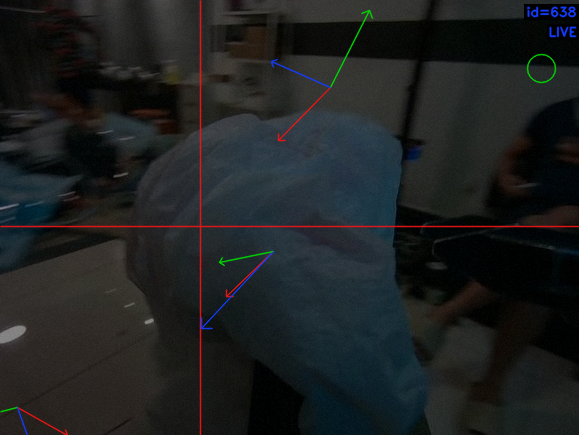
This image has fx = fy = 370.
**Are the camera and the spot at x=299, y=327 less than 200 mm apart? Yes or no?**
yes

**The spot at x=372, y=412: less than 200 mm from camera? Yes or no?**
yes

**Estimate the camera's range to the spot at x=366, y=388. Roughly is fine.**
about 102 mm

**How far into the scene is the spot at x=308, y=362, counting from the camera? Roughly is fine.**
about 102 mm

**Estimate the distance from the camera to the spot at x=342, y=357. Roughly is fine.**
about 102 mm

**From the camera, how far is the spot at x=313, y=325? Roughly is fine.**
about 102 mm

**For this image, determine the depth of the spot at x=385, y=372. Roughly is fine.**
about 102 mm

